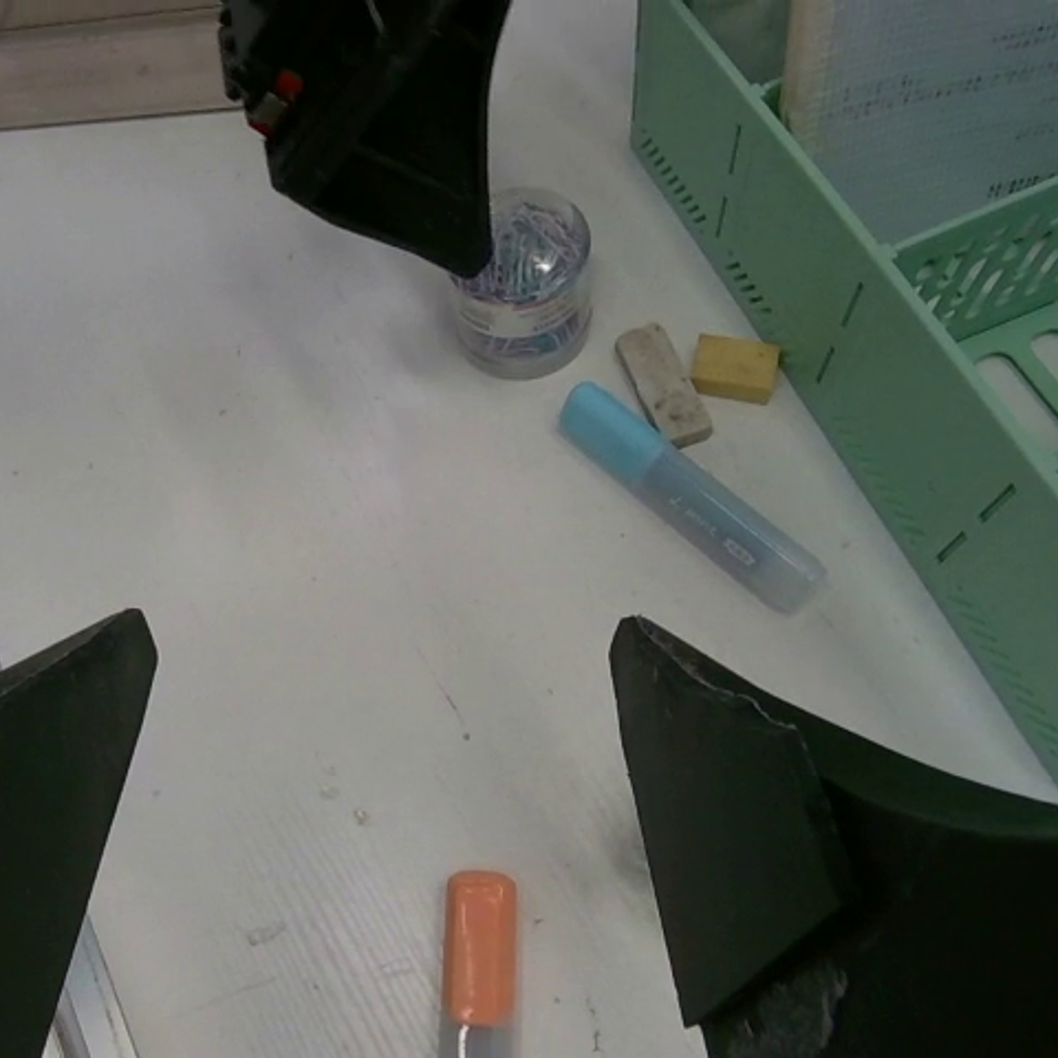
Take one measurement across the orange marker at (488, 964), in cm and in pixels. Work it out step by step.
True size ≈ 2.3 cm
Edges: (446, 964), (516, 964)
Size in the image = 516 − 446 = 70 px
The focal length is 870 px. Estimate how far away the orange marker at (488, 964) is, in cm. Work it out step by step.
Depth = focal length × true size / size in the image = 870 × 2.3 / 70 = 28.6 cm
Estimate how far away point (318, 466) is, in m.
0.374
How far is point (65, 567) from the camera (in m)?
0.377
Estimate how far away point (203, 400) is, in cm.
39.8
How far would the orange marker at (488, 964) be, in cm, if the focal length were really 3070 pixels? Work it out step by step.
Depth = focal length × true size / size in the image = 3070 × 2.3 / 70 = 100.9 cm
